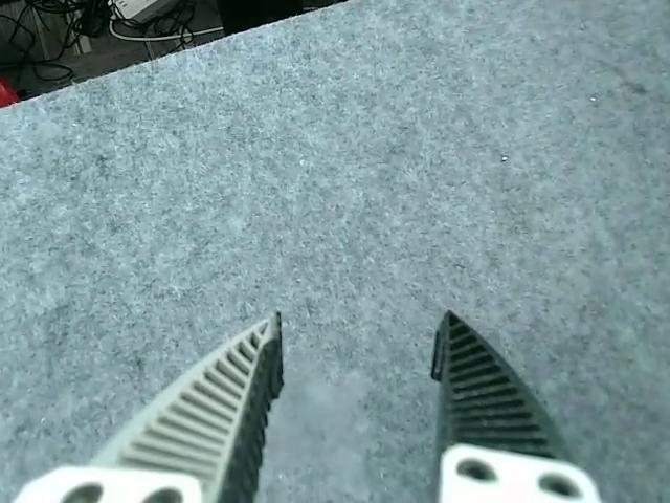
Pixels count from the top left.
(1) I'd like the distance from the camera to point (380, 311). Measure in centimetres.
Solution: roughly 24.1 cm
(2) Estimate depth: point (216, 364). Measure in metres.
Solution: roughly 0.104 m
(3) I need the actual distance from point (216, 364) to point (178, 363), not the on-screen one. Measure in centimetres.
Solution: roughly 14.8 cm
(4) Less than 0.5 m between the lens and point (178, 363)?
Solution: yes
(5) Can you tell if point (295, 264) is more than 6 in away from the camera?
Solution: yes
